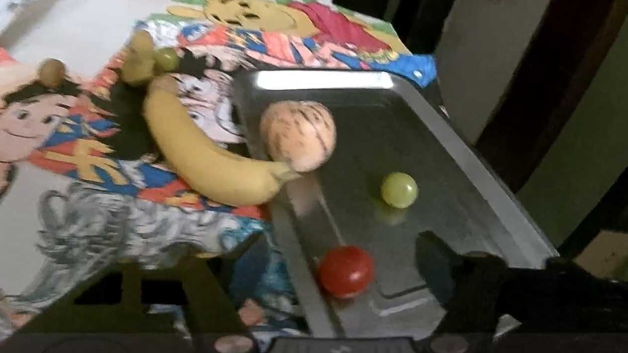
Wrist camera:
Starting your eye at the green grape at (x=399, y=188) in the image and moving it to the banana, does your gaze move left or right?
left
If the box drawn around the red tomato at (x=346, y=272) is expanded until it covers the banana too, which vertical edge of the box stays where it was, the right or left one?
right
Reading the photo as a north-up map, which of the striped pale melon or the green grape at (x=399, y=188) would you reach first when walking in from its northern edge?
the striped pale melon
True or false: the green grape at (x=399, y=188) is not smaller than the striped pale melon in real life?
false
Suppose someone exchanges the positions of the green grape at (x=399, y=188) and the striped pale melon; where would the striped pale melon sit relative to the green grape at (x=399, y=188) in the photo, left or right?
right
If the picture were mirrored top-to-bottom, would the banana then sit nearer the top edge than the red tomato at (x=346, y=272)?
no
